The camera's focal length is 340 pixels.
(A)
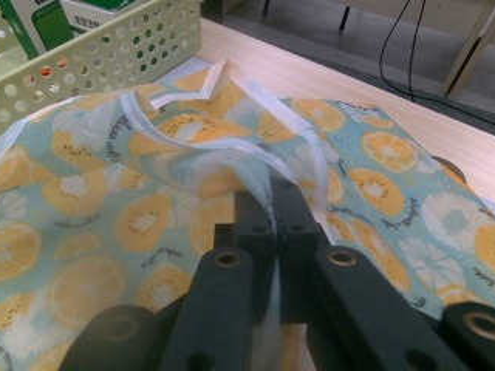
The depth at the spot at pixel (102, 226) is 17.0 cm.
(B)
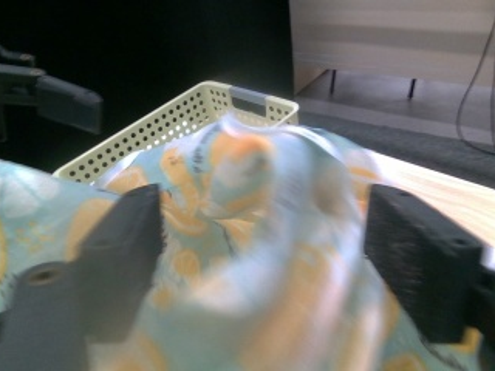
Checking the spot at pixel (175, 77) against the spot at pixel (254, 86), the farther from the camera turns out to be the spot at pixel (254, 86).
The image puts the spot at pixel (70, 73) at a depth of 82.5 cm.
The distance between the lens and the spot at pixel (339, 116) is 176.5 cm.
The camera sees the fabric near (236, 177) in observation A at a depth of 11.9 cm.
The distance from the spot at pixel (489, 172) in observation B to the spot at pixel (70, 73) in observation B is 143.0 cm.
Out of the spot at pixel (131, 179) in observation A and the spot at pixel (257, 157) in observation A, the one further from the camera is the spot at pixel (131, 179) in observation A.
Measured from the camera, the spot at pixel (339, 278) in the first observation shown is 6.5 cm away.
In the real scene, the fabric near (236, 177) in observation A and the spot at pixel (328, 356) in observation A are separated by 6.7 cm, point to point.
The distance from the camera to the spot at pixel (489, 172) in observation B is 127.1 cm.
